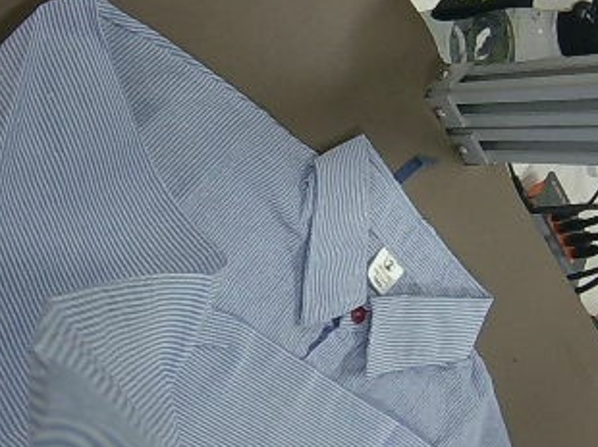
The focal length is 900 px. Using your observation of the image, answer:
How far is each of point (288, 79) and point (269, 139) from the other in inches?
1.58

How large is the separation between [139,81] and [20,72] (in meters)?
0.07

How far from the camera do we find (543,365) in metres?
0.71

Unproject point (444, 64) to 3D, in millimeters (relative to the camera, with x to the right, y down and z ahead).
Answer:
(100, -109, 625)

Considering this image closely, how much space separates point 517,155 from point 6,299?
336 millimetres

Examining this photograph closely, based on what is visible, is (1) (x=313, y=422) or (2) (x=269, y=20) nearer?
(2) (x=269, y=20)

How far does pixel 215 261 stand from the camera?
53.5 centimetres

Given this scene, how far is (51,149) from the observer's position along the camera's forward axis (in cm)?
47.6

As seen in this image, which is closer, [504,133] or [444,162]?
[504,133]

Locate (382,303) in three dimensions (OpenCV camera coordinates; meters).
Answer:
(0.056, 0.054, 0.603)

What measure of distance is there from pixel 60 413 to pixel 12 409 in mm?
307

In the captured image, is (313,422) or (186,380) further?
(313,422)

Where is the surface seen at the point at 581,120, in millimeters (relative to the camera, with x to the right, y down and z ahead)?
(164, -60, 533)

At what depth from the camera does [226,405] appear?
54.8cm

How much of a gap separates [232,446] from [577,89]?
0.965ft

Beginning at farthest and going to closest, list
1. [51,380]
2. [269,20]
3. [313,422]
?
[313,422] > [269,20] > [51,380]

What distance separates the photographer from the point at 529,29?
578 millimetres

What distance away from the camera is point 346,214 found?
581 mm

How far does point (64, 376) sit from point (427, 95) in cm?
45.8

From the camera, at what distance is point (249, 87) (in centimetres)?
54.3

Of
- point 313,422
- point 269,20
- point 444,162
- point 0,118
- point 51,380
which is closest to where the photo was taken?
point 51,380

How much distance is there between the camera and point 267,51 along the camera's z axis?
54.7 cm

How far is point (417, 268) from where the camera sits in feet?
2.05
